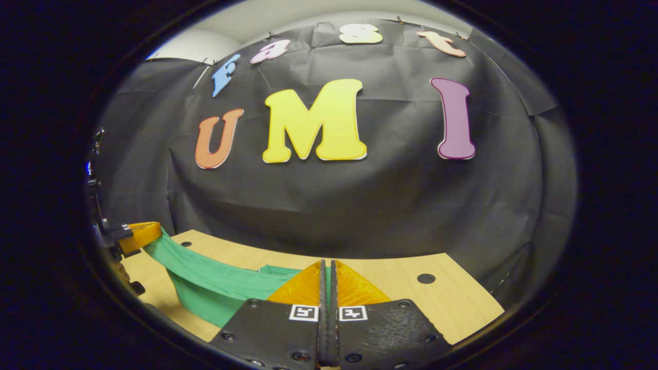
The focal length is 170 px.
What's the distance from my viewpoint to point (234, 106) (inches)?

About 22.2 inches

What's the distance from my viewpoint to point (393, 198) (inches)?

About 17.4 inches

What's the distance from my viewpoint to point (399, 302) (inches)?

About 2.4 inches

What's the distance from my viewpoint to point (354, 82) (inches)?

About 16.9 inches

What's the distance from my viewpoint to point (279, 159) (inches)?

About 20.2 inches

What's the distance from my viewpoint to point (460, 164) (inches)?

About 14.5 inches

What is the direct line distance between point (234, 106) and point (316, 206) (inches)?

About 24.9 inches

